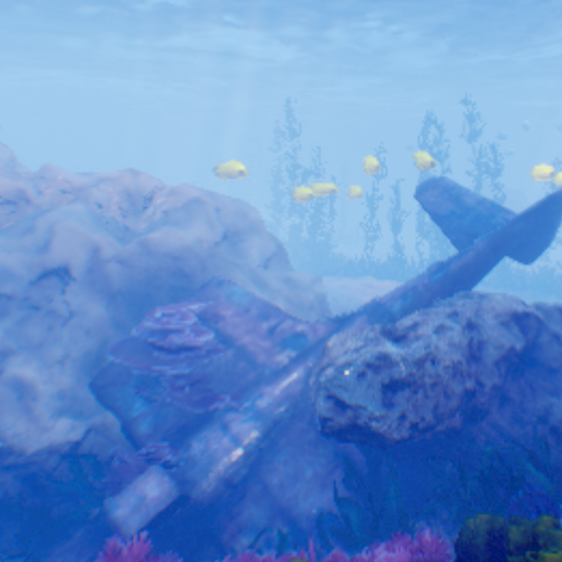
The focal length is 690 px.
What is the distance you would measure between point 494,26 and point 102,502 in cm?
3097

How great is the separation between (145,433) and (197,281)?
10.6ft

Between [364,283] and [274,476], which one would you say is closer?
[274,476]

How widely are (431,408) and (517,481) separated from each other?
4.59ft

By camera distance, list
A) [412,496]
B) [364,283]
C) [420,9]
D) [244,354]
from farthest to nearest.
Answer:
[420,9], [364,283], [244,354], [412,496]

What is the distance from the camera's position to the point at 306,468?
33.2 feet

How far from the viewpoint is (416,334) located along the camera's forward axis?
29.4 feet

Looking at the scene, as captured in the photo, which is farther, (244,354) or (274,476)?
(244,354)

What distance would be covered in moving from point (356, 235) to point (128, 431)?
42612 mm

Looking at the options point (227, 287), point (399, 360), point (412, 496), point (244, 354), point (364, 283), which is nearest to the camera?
point (399, 360)

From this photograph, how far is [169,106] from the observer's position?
80667mm

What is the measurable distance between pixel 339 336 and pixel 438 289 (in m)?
3.00

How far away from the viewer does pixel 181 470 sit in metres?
10.1

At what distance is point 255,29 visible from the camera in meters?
37.4

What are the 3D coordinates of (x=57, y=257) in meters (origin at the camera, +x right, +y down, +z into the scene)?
(-3.62, -0.53, 12.79)

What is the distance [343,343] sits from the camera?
30.1 ft

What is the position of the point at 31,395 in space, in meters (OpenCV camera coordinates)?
(-3.42, 1.51, 11.29)

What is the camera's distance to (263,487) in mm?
10061

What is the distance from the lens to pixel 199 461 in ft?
33.2

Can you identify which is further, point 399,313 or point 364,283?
point 364,283

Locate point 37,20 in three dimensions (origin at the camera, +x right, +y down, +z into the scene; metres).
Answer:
(-12.80, -14.33, 38.93)

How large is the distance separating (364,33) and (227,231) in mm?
26025

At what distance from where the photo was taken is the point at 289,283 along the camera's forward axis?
1424 cm
